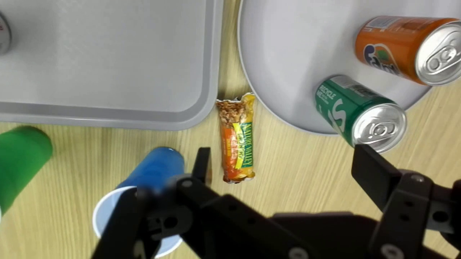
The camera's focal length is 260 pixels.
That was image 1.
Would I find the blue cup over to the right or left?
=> left
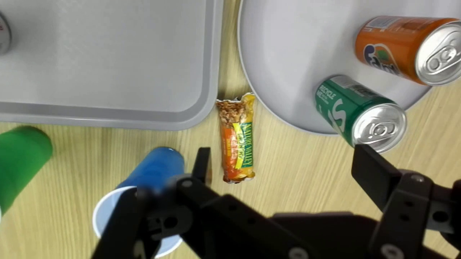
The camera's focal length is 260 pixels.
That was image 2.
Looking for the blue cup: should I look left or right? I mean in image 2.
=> left
